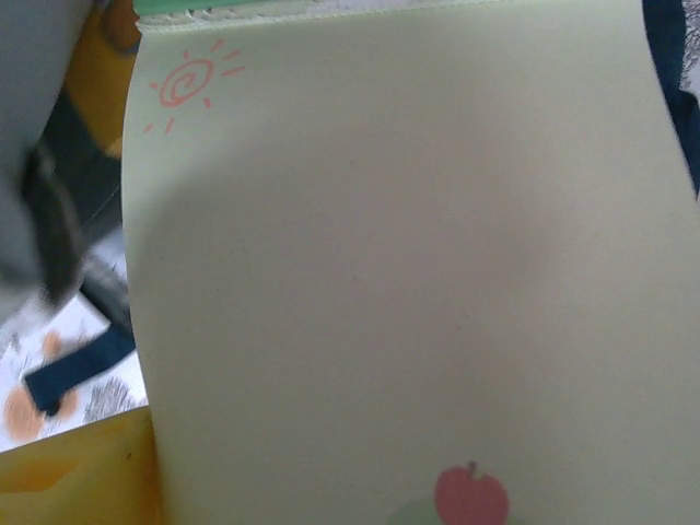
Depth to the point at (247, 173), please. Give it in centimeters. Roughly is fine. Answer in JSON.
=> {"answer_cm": 10}
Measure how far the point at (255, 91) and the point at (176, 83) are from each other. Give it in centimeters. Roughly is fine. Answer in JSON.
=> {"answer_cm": 2}
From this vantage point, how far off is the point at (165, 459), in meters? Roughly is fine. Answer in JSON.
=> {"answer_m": 0.08}
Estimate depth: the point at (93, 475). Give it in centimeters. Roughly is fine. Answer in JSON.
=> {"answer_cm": 6}
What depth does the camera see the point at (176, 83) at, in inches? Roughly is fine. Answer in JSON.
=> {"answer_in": 4}
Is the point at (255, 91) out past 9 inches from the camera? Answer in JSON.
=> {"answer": false}
